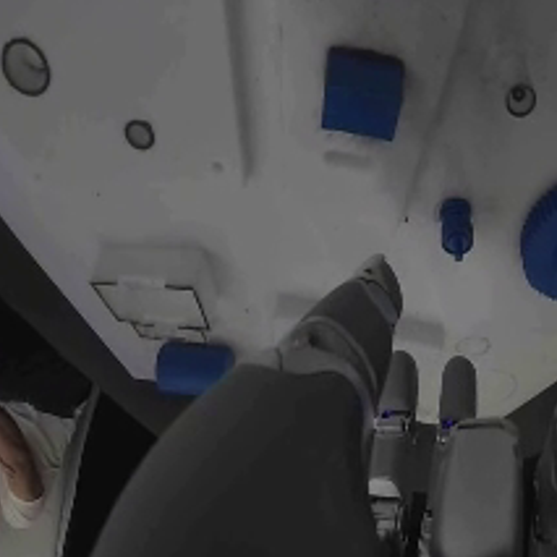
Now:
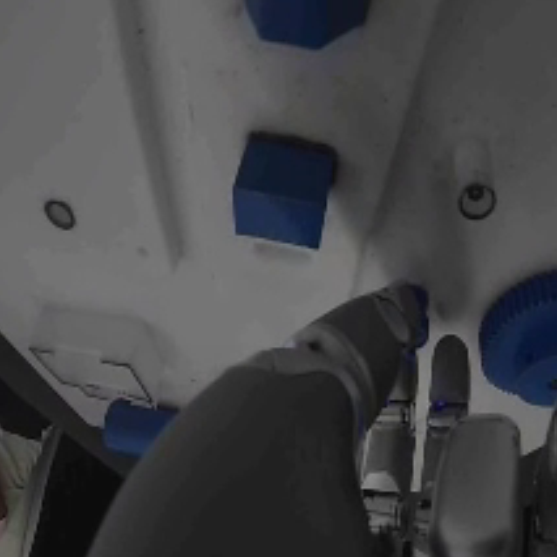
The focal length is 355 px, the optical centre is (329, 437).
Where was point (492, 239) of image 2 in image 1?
[533, 138]
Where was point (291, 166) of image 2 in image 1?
[370, 72]
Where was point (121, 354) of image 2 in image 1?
[185, 278]
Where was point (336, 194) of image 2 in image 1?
[404, 99]
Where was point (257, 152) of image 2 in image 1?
[336, 65]
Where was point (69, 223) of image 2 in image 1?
[148, 143]
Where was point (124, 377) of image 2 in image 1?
[185, 305]
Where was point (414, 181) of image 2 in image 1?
[464, 93]
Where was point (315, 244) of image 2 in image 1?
[391, 134]
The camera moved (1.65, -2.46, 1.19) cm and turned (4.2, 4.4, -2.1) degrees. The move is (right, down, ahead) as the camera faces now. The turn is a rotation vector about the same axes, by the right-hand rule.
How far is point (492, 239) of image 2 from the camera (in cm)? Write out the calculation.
In image 1: (533, 138)
Lens distortion: too large to triangulate
Depth by eye ≈ 10.0 cm
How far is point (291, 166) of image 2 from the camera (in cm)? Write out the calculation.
In image 1: (370, 72)
Lens distortion: too large to triangulate
Depth by eye ≈ 7.2 cm
